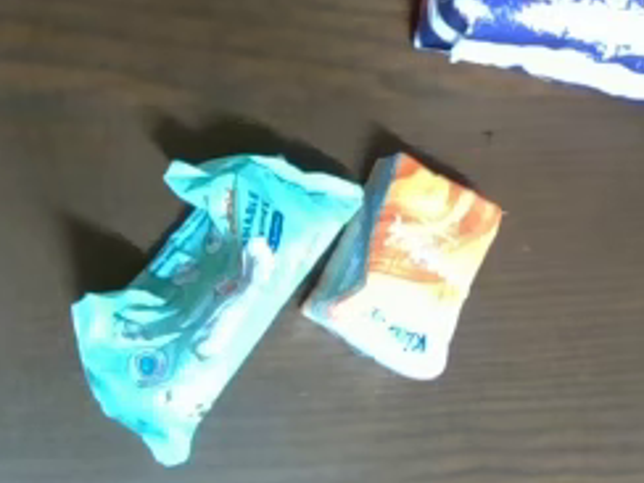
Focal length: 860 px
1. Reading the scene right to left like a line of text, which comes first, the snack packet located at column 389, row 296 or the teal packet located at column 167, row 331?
the snack packet
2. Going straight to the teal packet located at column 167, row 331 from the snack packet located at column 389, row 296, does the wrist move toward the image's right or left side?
left
